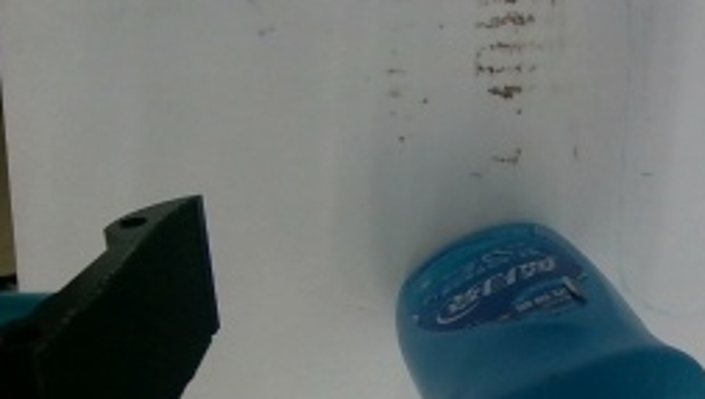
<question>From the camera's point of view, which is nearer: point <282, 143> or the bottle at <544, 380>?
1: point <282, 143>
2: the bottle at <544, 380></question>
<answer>2</answer>
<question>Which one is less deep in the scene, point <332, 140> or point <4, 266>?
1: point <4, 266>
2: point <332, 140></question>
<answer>2</answer>
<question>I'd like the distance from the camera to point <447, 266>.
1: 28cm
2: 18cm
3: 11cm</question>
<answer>1</answer>
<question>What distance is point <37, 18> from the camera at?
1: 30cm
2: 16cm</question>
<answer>1</answer>
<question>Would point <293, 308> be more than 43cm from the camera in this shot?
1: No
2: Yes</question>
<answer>1</answer>
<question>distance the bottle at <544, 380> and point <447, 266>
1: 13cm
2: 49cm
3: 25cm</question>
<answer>1</answer>
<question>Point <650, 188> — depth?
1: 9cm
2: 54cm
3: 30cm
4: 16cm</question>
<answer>3</answer>
